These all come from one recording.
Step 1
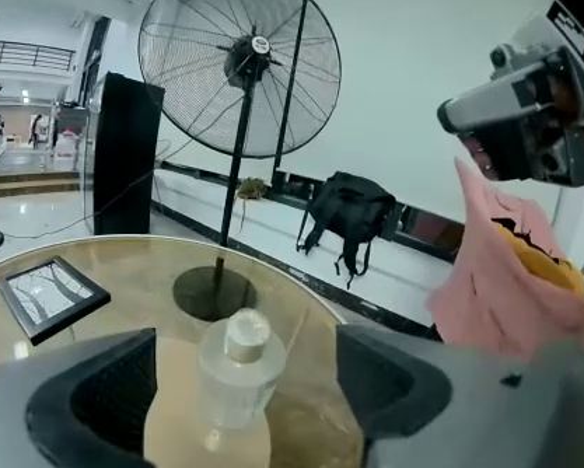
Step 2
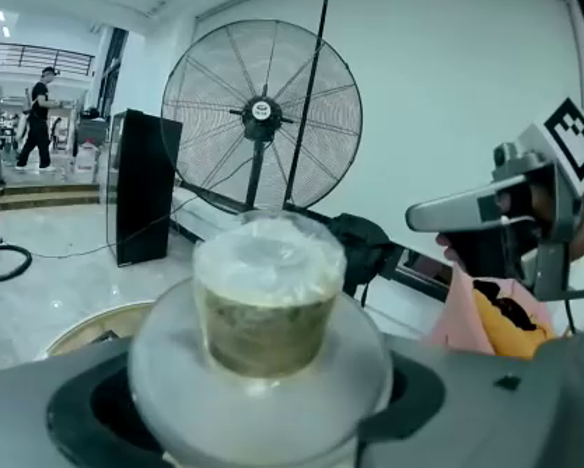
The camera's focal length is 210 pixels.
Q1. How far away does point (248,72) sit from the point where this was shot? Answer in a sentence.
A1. The picture puts point (248,72) at a depth of 694 mm.

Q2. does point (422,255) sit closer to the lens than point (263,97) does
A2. no

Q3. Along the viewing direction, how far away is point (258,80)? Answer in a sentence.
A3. Point (258,80) sits 722 mm from the camera.

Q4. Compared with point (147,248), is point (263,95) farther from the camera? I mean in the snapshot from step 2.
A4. no

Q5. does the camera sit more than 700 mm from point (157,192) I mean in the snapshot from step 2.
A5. yes

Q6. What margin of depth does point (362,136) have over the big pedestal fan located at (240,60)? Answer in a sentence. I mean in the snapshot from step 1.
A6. Measured from the camera, point (362,136) sits behind the big pedestal fan located at (240,60) by 663 mm.

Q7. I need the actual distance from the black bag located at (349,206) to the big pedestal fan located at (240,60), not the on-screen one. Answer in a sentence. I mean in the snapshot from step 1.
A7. The big pedestal fan located at (240,60) lies at a distance from the black bag located at (349,206) of about 883 mm.

